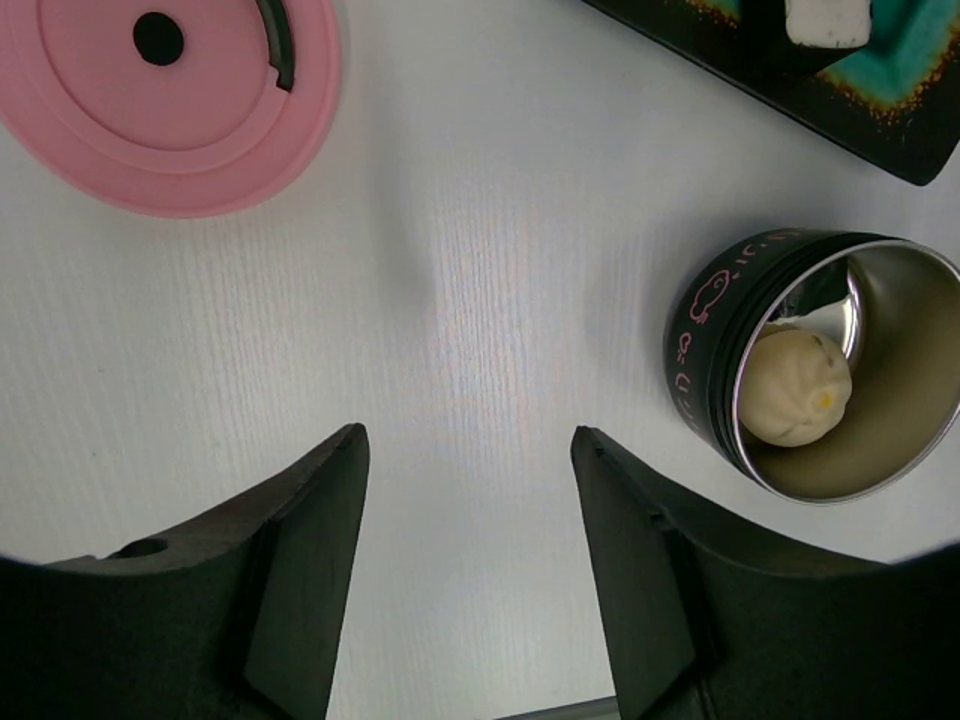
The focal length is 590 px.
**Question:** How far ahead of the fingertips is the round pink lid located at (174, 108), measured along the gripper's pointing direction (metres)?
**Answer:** About 0.124 m

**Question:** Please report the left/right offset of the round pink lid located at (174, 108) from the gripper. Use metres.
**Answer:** 0.111 m left

